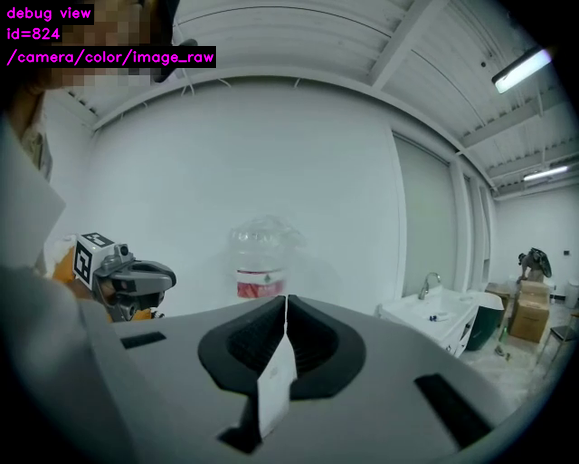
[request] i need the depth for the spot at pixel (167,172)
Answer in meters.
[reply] 0.802m
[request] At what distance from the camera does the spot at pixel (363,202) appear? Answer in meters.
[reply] 0.908m
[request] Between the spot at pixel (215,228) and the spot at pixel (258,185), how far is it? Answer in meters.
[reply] 0.396m
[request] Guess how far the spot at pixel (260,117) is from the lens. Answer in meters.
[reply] 0.891m
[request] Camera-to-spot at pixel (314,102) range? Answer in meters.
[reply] 0.948m
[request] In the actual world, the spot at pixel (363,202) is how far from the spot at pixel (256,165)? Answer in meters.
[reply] 0.792m
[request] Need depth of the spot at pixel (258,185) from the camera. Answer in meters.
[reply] 0.850m
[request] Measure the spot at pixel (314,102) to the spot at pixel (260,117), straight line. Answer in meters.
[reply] 0.510m
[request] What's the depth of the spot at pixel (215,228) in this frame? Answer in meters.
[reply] 0.812m
